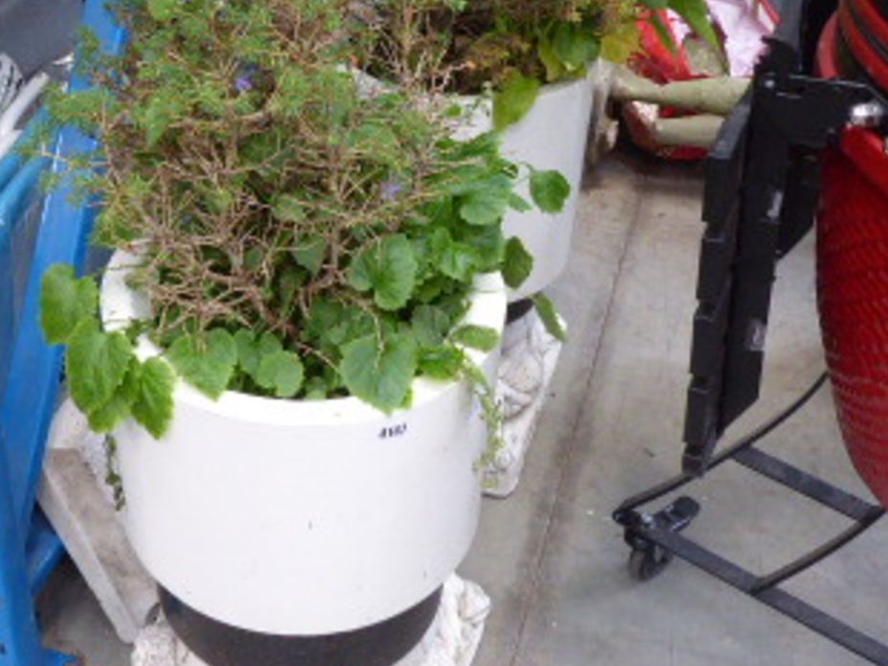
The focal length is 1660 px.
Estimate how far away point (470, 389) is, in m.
1.58
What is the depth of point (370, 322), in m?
1.57
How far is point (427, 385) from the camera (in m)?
1.54
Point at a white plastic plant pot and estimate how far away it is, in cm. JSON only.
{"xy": [304, 513], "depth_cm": 155.1}
